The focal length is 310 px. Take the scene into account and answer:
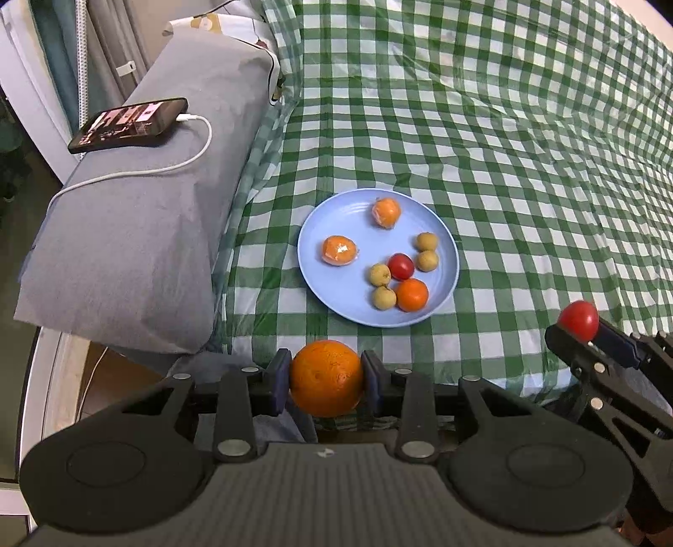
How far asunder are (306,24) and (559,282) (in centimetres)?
65.2

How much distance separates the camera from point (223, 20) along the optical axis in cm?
43.5

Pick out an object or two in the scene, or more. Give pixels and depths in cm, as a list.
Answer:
- plate (332, 303): 34.0 cm
- bed (526, 147): 50.7 cm

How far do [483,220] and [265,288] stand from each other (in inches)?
12.86

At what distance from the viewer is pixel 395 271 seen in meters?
0.36

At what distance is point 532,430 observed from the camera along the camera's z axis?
5.8 centimetres

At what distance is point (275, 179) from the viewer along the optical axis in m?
0.44

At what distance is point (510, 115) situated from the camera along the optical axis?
53.7 centimetres

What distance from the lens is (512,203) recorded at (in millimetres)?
440

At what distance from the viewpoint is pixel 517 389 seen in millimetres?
307

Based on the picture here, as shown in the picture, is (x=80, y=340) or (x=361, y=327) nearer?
(x=361, y=327)

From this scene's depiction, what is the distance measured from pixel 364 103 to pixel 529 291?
457 mm

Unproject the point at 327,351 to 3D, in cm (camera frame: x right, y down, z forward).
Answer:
(-0.1, 2.9, 12.6)

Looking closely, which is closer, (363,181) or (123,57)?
(363,181)

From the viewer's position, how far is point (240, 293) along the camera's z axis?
348mm

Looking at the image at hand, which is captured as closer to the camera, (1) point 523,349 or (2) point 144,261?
(2) point 144,261

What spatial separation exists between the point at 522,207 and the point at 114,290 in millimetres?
559

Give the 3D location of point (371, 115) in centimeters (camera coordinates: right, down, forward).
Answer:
(8.1, -31.3, 52.9)
